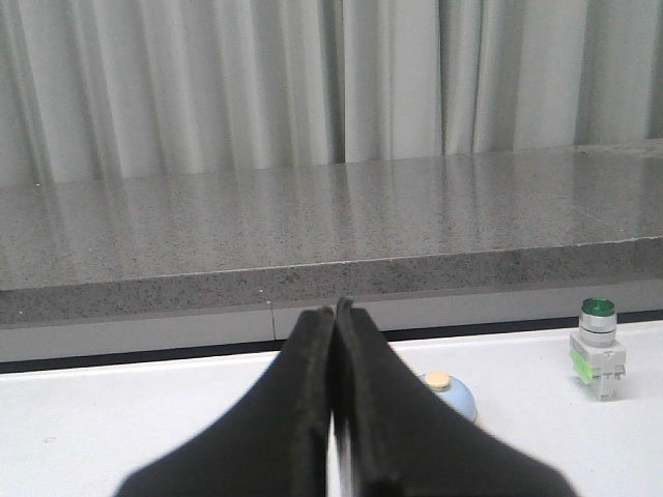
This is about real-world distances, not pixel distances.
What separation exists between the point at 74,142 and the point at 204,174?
0.287 meters

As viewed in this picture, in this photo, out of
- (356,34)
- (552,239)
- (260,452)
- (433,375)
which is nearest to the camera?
(260,452)

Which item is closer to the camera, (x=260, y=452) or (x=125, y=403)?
(x=260, y=452)

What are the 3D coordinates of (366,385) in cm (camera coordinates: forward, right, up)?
(8.3, 0.6, -2.6)

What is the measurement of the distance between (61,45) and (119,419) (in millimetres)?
891

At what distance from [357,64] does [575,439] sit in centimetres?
85.3

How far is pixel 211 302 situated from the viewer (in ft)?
1.728

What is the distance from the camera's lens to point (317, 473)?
7.0cm

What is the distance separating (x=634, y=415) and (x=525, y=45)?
91.1 centimetres

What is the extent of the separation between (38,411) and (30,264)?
0.188m

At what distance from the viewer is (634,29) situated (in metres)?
1.090

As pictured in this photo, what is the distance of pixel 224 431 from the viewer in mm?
70

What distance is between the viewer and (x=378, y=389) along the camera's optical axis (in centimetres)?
8.2

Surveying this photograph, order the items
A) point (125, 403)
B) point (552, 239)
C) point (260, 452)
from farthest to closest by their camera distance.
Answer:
point (552, 239), point (125, 403), point (260, 452)

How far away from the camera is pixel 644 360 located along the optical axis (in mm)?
471

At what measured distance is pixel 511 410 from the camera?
0.424m

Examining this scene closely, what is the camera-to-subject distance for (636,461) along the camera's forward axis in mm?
358

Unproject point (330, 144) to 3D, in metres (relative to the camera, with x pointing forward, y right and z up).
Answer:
(1.117, -0.003, 0.178)

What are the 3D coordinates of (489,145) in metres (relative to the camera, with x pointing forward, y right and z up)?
(1.131, 0.349, 0.178)

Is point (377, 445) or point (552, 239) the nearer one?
point (377, 445)

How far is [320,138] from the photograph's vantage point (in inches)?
43.65

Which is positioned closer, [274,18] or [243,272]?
[243,272]

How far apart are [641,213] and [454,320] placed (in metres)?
0.253
